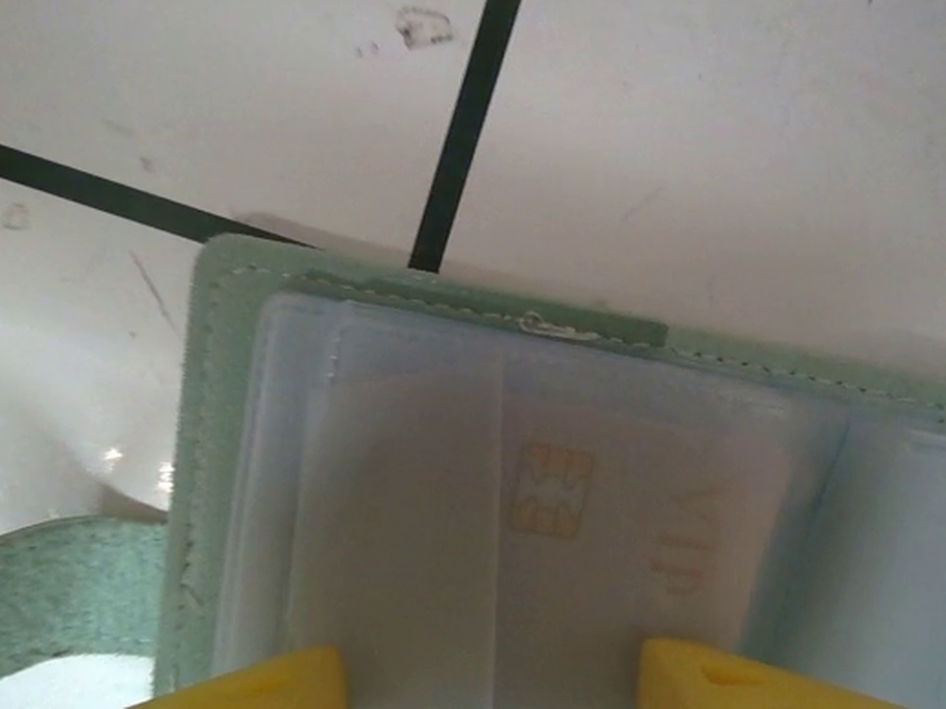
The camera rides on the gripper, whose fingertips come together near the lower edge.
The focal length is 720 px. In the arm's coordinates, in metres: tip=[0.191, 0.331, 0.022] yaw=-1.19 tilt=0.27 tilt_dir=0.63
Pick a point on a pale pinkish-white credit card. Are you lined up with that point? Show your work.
Pale pinkish-white credit card: at (494, 519)
Going straight down, the gripper lands at: (492, 663)
Gap right in the image: about 0.001 m
Gap up in the image: about 0.020 m
Image right, in the arm's axes = (cos(yaw), sin(yaw)) = (cos(-1.19), sin(-1.19)) = (0.372, -0.928)
Image up, in the arm's axes = (-sin(yaw), cos(yaw)) = (0.928, 0.372)
Move = gap right * image right + gap up * image up = 0.001 * (0.372, -0.928) + 0.020 * (0.928, 0.372) = (0.019, 0.007) m
Target = tip + move = (0.191, 0.331) + (0.019, 0.007) = (0.210, 0.338) m
Distance to move = sqrt(0.019^2 + 0.007^2) = 0.02025 m
Lined up (within 0.02 m)? 0.02025 >= 0.02, so no
